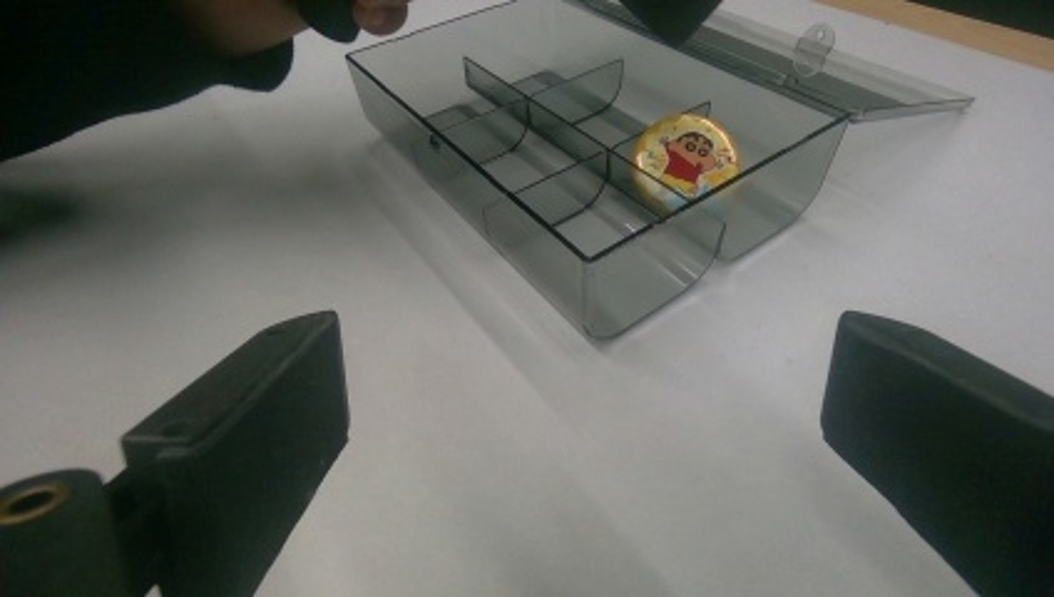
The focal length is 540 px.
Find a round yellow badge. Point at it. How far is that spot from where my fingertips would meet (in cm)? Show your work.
Where the fingertips would meet: at (569, 329), depth ~ 11.2 cm
Round yellow badge: at (687, 155), depth ~ 22.0 cm
Forward = object depth - fingertip depth = 22.0 - 11.2 = 10.8 cm
Right of the fingertips ~ 5.7 cm
Down from the fingertips ~ -6.5 cm
Distance = sqrt(forward**2 + right**2 + down**2) = sqrt(10.8**2 + 5.7**2 + (-6.5)**2) = 13.8 cm
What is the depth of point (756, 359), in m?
0.179
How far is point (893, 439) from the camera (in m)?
0.071
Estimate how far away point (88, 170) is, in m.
0.283
